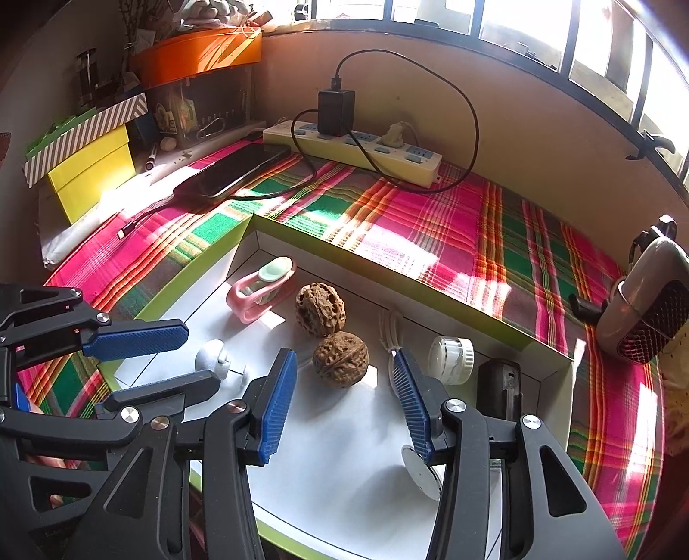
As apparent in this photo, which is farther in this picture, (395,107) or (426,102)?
(395,107)

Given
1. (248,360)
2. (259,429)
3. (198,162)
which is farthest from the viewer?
(198,162)

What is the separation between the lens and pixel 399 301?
0.533 feet

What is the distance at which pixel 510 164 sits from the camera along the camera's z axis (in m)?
0.314

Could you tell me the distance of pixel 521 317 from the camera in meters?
0.181

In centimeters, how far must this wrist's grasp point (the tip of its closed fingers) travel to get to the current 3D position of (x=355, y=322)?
4.1

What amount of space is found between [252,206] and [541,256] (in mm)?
322

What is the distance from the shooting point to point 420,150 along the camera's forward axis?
316mm

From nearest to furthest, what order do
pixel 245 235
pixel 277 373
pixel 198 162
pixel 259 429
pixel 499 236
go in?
pixel 259 429, pixel 277 373, pixel 245 235, pixel 499 236, pixel 198 162

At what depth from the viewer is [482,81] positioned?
0.822 feet

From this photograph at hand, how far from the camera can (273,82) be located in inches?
15.40

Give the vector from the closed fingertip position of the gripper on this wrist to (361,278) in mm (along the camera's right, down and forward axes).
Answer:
(10, -43, 37)

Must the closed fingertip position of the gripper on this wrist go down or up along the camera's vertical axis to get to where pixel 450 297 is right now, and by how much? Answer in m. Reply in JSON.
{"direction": "up", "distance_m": 0.032}

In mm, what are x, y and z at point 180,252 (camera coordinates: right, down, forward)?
(-142, -32, 199)

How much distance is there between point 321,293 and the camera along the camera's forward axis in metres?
0.146

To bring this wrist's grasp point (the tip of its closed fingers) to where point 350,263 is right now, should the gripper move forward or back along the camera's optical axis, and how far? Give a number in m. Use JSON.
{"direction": "forward", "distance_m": 0.034}

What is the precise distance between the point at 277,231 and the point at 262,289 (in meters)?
0.046

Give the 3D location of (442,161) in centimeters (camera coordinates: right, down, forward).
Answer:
(15.7, -20.1, 36.1)

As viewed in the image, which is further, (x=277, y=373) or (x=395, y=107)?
(x=395, y=107)

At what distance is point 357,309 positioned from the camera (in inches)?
6.79

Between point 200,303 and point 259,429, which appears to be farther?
point 200,303

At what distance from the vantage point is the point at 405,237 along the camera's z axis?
0.225m

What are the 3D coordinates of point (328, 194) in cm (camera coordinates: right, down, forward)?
(-1.5, -9.9, 26.4)

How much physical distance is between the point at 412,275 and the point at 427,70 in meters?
0.265

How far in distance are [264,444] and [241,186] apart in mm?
266

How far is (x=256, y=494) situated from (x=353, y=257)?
0.475 ft

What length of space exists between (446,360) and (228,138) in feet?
1.587
